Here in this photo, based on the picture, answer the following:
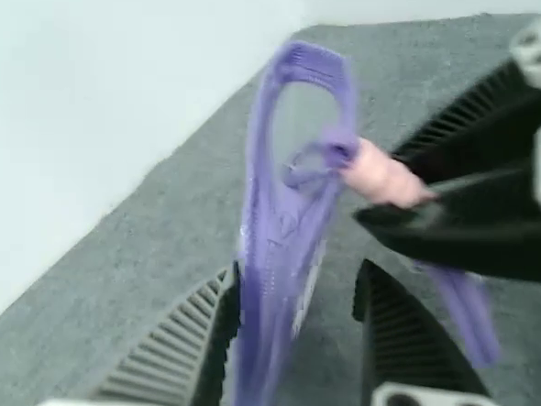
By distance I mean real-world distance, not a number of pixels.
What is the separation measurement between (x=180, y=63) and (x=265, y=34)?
7.32 inches

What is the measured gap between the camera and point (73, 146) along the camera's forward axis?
1.567 feet

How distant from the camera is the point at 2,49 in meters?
0.409

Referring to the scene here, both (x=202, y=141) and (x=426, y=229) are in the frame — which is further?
(x=202, y=141)

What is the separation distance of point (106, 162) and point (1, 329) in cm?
21.2

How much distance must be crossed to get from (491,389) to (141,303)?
0.289 metres

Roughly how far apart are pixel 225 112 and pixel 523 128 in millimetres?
519

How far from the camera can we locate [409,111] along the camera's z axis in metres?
0.464

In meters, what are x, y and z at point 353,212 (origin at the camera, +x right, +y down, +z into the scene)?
(0.077, 0.008, 0.382)

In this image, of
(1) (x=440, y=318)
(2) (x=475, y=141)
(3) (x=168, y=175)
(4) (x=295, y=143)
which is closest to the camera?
(2) (x=475, y=141)

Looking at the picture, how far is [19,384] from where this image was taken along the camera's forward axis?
0.363 m

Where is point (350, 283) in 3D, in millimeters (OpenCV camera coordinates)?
(64, 64, 328)

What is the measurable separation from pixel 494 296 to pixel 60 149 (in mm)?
447

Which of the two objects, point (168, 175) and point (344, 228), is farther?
point (168, 175)

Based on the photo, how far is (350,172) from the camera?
142mm

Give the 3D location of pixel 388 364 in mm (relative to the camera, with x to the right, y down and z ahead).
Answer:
(24, 33, 86)

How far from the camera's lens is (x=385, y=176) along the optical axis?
141 millimetres

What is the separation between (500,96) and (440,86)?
0.381 metres

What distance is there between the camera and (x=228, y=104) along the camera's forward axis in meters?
0.626

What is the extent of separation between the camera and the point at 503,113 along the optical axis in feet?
0.414

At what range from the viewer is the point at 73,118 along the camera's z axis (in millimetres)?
473

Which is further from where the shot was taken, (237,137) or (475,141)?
(237,137)

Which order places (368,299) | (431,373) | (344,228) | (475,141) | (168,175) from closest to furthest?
1. (431,373)
2. (368,299)
3. (475,141)
4. (344,228)
5. (168,175)
